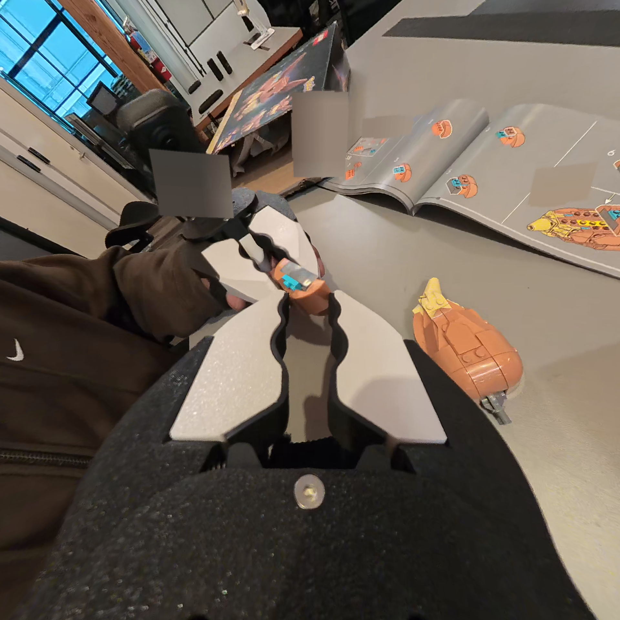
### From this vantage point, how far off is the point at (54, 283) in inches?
12.8 inches

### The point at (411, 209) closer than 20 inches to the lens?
Yep

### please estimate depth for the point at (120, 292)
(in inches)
15.0 inches

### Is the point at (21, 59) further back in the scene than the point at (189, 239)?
Yep

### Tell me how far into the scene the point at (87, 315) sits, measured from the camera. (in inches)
12.7 inches

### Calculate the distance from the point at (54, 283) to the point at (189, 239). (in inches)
9.7 inches

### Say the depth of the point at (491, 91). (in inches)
12.0 inches

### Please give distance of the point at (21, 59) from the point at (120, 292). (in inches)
216.2 inches

